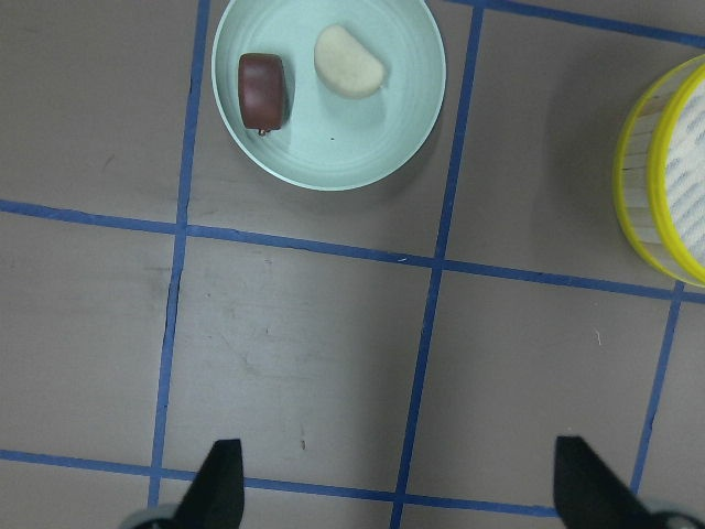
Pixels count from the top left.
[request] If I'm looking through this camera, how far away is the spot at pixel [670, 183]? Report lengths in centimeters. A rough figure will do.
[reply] About 43 cm.
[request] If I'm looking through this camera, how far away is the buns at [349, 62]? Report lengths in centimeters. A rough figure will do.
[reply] About 44 cm.
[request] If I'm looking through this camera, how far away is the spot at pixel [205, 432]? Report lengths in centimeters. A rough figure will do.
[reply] About 49 cm.
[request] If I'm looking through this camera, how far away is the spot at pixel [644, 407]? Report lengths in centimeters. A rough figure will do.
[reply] About 51 cm.
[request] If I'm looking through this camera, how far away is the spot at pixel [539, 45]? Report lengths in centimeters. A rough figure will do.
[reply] About 46 cm.
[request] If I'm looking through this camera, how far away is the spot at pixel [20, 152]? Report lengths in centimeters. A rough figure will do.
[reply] About 45 cm.
